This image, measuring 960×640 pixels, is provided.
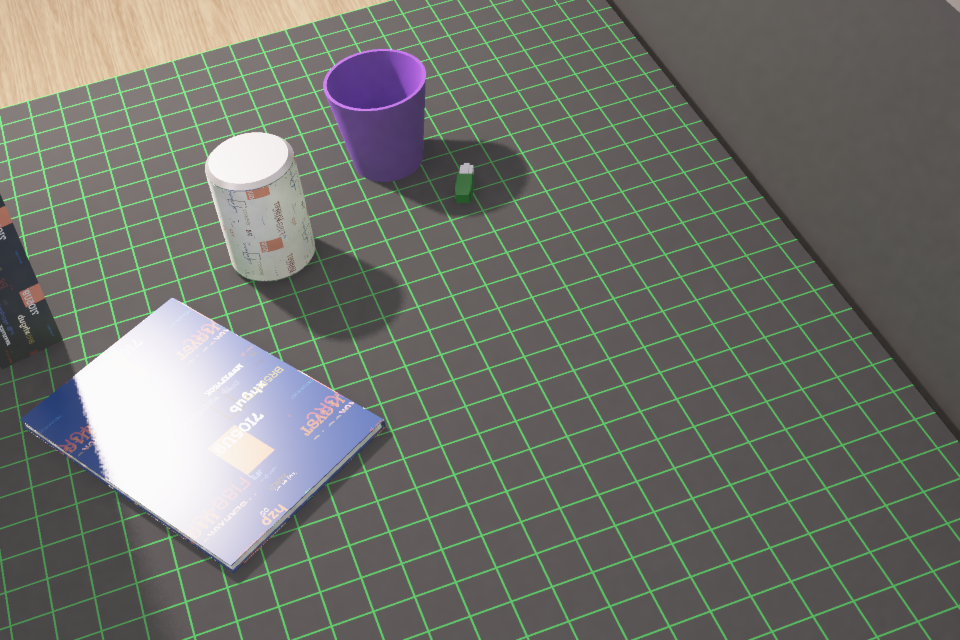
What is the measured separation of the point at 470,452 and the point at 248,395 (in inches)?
7.32

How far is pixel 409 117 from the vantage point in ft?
4.168

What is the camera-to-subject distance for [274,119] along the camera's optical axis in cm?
140.4

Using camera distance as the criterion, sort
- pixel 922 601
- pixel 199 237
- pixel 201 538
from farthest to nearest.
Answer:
pixel 199 237
pixel 201 538
pixel 922 601

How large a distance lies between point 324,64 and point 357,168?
0.609 feet

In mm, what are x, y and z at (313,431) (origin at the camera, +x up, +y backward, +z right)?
(-85, -1103, -127)

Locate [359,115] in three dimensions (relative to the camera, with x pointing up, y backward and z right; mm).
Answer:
(177, -1253, -105)

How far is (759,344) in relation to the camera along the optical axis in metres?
1.137

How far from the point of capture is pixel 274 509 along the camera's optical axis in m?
1.054

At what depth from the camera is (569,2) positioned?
149.8 cm

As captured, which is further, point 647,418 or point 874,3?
point 647,418

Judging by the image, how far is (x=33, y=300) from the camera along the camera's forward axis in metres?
1.173

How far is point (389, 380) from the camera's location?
3.762 feet

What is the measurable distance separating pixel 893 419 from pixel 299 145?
61.3 centimetres

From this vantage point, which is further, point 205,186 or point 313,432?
point 205,186

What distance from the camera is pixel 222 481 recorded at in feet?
3.534

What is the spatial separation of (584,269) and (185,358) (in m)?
0.338
